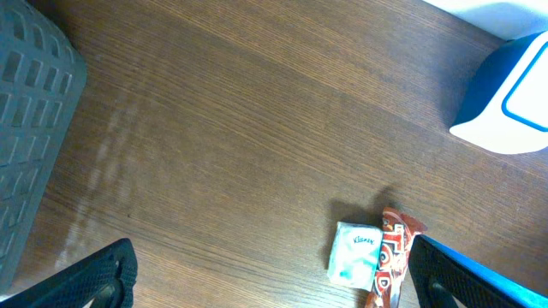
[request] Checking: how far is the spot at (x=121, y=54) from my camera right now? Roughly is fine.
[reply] 0.33 meters
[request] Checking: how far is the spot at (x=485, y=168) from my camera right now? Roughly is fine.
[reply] 0.37 meters
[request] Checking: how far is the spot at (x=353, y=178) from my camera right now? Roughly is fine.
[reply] 0.36 meters
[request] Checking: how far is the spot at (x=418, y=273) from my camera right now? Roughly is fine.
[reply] 0.09 meters
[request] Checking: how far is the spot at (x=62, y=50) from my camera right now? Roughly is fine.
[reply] 0.27 meters
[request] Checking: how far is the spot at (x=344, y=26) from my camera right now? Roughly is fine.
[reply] 0.35 meters
